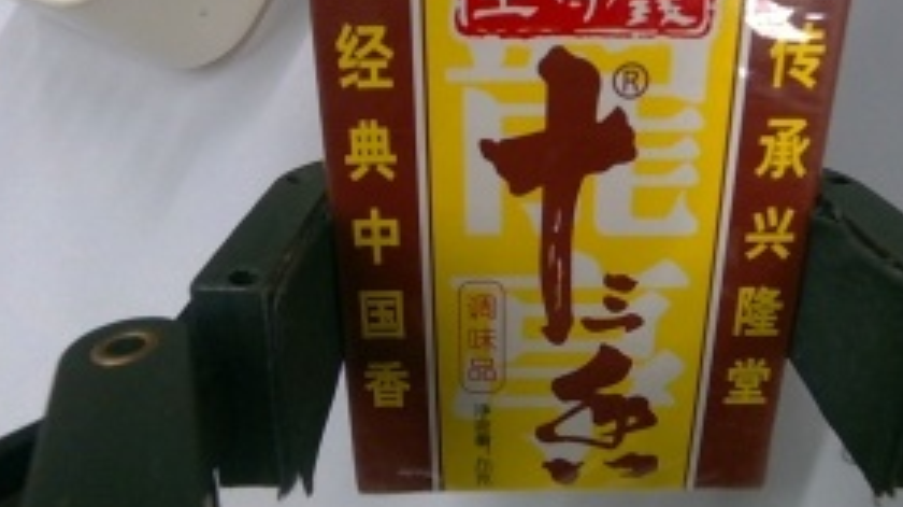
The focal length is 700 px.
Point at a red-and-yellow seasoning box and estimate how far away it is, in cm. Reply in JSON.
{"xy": [578, 20], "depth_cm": 7.3}
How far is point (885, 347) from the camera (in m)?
0.07
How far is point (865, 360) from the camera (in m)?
0.07
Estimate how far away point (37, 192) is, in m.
0.23
